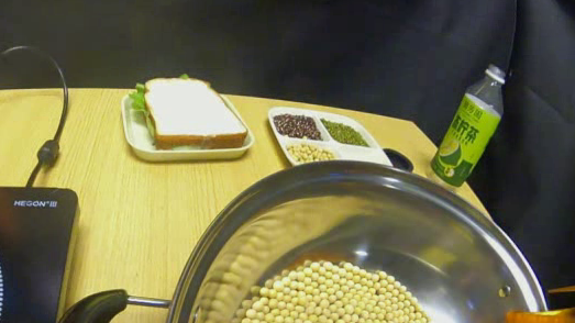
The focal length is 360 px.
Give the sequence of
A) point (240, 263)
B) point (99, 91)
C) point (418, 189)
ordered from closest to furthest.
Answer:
1. point (240, 263)
2. point (418, 189)
3. point (99, 91)

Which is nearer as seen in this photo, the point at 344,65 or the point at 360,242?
the point at 360,242

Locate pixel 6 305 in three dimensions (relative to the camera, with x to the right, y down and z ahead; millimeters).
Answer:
(-140, 87, 123)

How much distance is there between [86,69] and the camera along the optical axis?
47.5 centimetres

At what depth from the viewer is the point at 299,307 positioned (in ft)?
0.700

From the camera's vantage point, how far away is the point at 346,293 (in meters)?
0.235

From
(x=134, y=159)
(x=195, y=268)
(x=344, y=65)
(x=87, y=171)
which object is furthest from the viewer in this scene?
(x=344, y=65)

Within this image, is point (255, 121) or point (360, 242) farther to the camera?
point (255, 121)

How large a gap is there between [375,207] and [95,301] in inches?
7.71

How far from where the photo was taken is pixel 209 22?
0.516m

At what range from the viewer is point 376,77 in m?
0.695

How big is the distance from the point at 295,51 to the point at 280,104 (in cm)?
15.2

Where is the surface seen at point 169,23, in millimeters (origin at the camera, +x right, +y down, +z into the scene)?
(-160, -249, 492)

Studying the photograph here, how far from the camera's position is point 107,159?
1.044 ft

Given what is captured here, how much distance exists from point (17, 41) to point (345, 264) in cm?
55.6

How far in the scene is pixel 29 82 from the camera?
437 millimetres

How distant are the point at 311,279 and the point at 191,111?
0.246 metres

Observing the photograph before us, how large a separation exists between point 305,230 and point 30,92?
0.437m

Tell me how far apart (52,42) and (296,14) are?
1.315 feet

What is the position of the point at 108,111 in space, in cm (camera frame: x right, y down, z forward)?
(-22.0, -7.8, 39.9)

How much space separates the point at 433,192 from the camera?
0.819ft

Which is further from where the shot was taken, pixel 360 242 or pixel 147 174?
pixel 147 174

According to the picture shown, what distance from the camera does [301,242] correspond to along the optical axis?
0.776 feet
